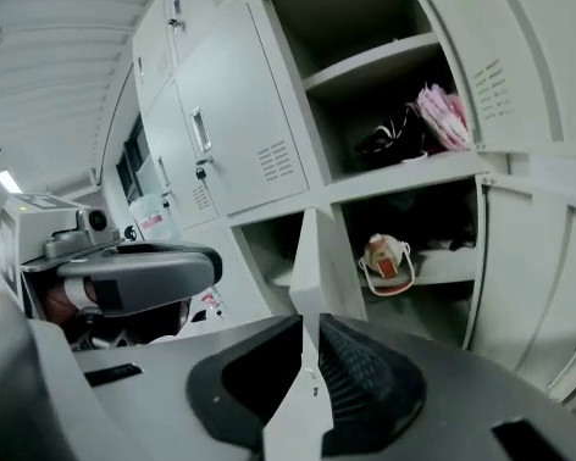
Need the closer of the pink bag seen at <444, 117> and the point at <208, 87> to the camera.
The pink bag seen at <444, 117> is nearer.
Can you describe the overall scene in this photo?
The view looks up at a bank of pale lockers, some shut and some standing open with items on their shelves. A dark gripper is at the bottom of the frame, and grey equipment sits on the left. The room has a light, ridged ceiling.
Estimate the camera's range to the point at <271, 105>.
It's about 29.0 cm away.
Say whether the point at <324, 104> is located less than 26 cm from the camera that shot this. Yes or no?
no
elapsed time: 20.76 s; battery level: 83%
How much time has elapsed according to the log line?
20.76 s
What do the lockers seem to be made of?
Painted metal
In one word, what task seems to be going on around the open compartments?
Storing
